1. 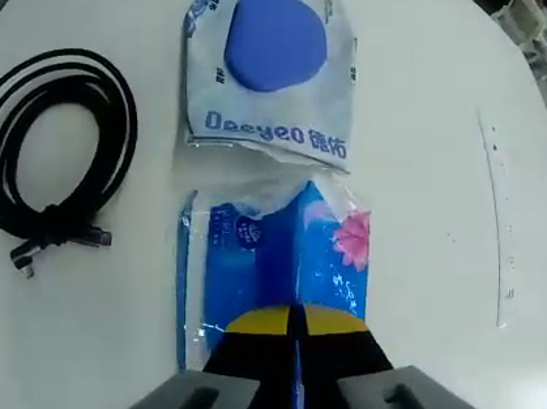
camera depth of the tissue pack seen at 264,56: 7 in.
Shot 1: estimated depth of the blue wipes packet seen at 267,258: 5 in.
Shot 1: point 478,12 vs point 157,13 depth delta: 11 in.
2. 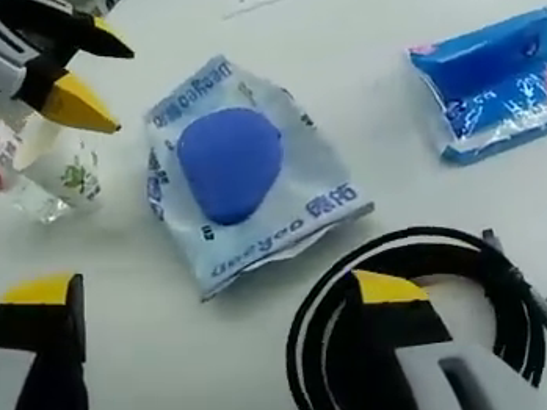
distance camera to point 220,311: 7 in.
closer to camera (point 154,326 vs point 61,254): Point 154,326.
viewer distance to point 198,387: 6 in.
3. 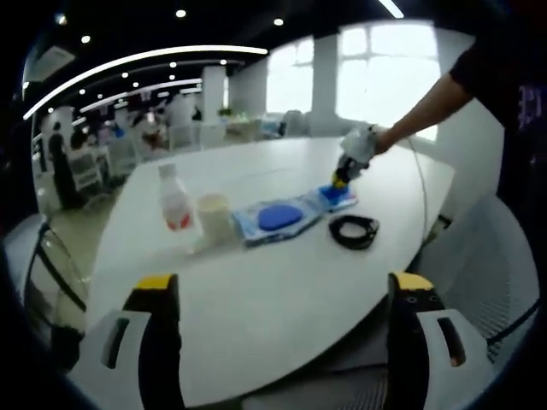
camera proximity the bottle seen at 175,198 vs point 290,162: The bottle seen at 175,198.
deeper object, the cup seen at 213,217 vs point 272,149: Point 272,149.
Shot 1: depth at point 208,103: 6 in.
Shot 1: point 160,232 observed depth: 5 in.
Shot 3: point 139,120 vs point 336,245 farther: Point 139,120.
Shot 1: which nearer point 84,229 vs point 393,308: Point 84,229.
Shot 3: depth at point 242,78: 187 in.
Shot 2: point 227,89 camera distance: 11 in.
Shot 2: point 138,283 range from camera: 8 in.
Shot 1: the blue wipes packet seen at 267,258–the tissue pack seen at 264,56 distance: 5 in.
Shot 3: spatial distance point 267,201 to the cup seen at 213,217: 7 in.
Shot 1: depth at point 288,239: 5 in.
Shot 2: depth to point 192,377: 6 in.
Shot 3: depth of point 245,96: 193 in.
